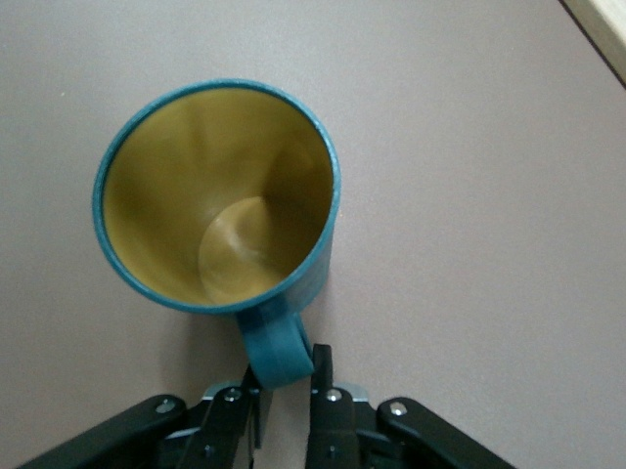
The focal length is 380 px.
Operator: What depth would a depth sensor at the camera report for pixel (220, 178)?
A: 7 inches B: 4 inches
Robot: A
Operator: How far back from the lens is pixel (128, 250)?
A: 9 inches B: 15 inches C: 5 inches
Robot: C
Operator: Where along the depth axis is pixel (543, 446), counting from the camera?
A: 12 inches B: 7 inches
Robot: B
Operator: What's the camera's distance to pixel (247, 258)?
A: 23 inches B: 8 inches C: 14 inches D: 5 inches
Robot: B
Operator: What's the distance to pixel (164, 371) from the camera position?
A: 4 inches B: 8 inches
Robot: B
